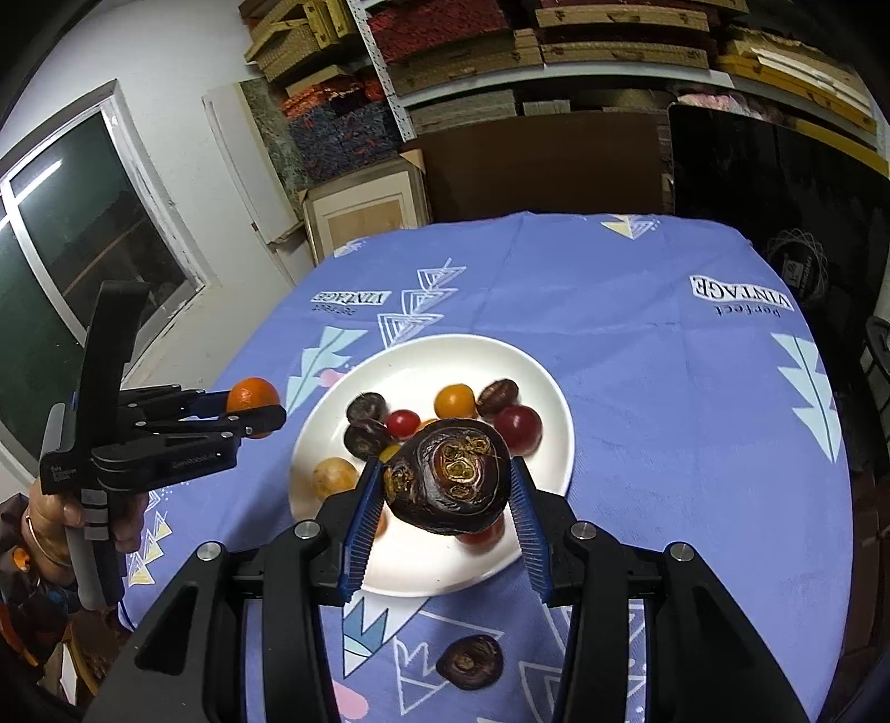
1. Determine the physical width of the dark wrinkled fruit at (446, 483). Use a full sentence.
The real-world width of the dark wrinkled fruit at (446, 483) is close to 4.2 centimetres.
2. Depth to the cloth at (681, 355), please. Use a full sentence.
From where the picture was taken, the cloth at (681, 355) is about 28.7 centimetres away.
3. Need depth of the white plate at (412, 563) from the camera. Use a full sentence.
Relative to the camera, the white plate at (412, 563) sits at a depth of 23.6 centimetres.
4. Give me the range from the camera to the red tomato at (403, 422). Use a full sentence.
Looking through the camera, the red tomato at (403, 422) is about 30.0 centimetres away.
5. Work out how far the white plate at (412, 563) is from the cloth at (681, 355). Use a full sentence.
In the real scene, the white plate at (412, 563) and the cloth at (681, 355) are separated by 31.5 centimetres, point to point.
